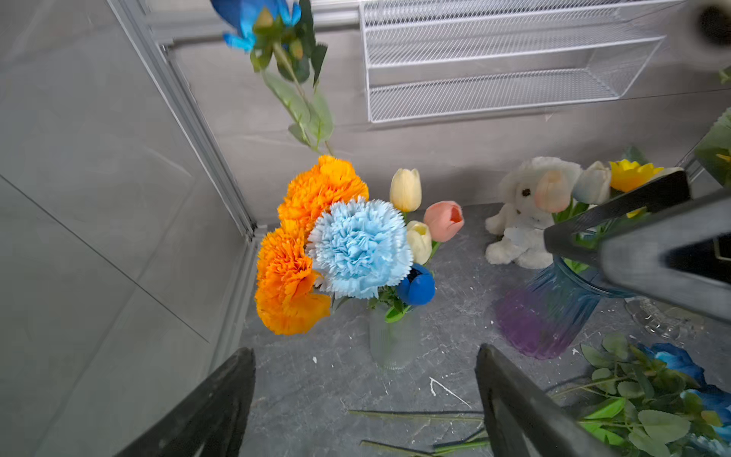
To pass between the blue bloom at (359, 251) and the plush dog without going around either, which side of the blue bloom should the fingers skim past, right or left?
right

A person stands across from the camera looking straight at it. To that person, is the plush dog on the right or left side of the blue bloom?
left

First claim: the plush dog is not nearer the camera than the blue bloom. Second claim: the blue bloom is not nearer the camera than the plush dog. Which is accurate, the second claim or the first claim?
the first claim

